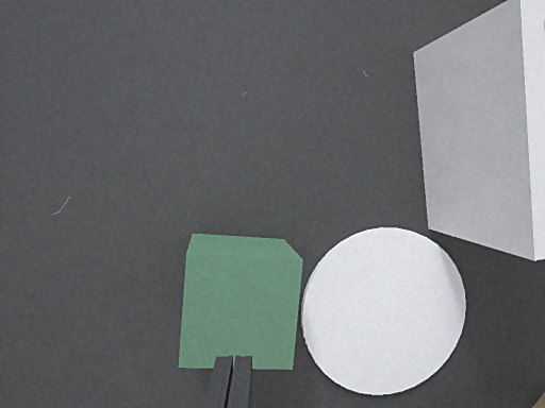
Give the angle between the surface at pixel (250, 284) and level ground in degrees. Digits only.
0
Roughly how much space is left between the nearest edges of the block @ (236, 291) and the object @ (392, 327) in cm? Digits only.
1.2
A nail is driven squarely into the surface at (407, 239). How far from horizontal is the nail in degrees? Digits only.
90
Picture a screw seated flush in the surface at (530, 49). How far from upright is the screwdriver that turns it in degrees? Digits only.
2
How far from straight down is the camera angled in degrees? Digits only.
10
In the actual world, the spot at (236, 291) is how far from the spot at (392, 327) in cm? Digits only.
9.8
